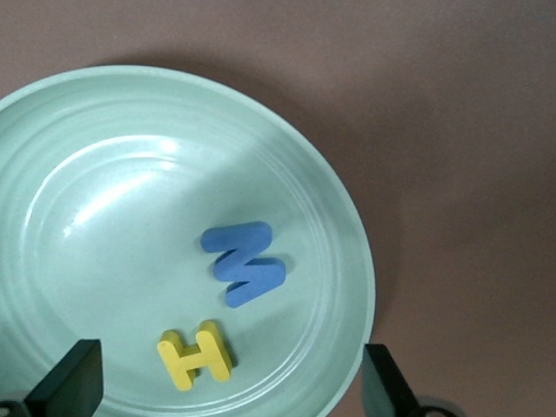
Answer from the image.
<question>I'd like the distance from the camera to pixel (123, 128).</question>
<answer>18.8 cm</answer>
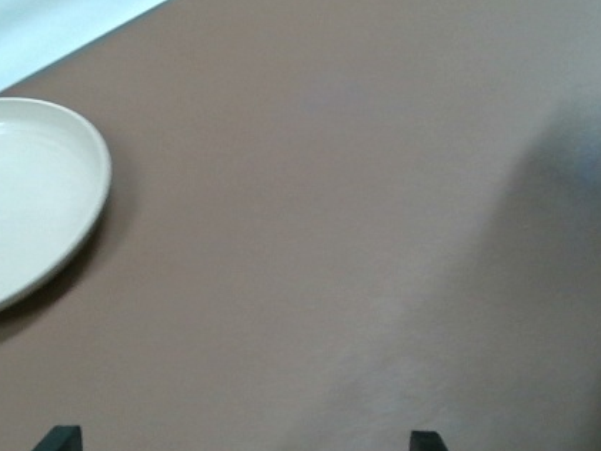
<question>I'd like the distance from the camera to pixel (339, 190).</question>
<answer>36.9 cm</answer>
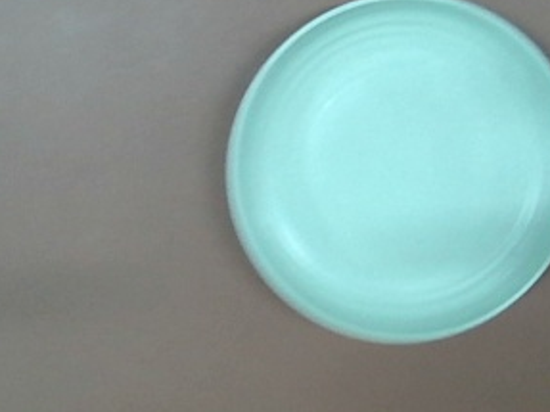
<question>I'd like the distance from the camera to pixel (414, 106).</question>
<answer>43.1 cm</answer>
